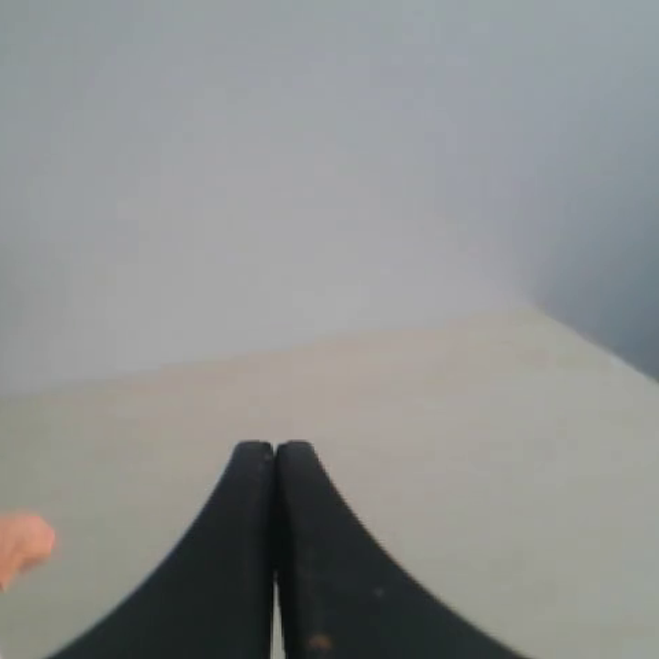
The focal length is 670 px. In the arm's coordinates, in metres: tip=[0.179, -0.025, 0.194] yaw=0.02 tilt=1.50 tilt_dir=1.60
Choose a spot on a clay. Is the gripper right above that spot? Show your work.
Clay: at (13, 541)
Where the gripper would land: below the image
Offset right in the image ~ -0.200 m
Offset up in the image ~ 0.266 m
Image right, in the arm's axes = (cos(yaw), sin(yaw)) = (cos(0.02), sin(0.02)) = (1.000, 0.020)
Image up, in the arm's axes = (-sin(yaw), cos(yaw)) = (-0.020, 1.000)
Move = offset right * image right + offset up * image up = -0.200 * (1.000, 0.020) + 0.266 * (-0.020, 1.000) = (-0.205, 0.262) m
New position = tip + move = (0.179, -0.025) + (-0.205, 0.262) = (-0.026, 0.237) m
Distance to move = sqrt((-0.205)**2 + 0.262**2) = 0.333 m
Lined up (within 0.02 m)? 0.333 >= 0.02, so no
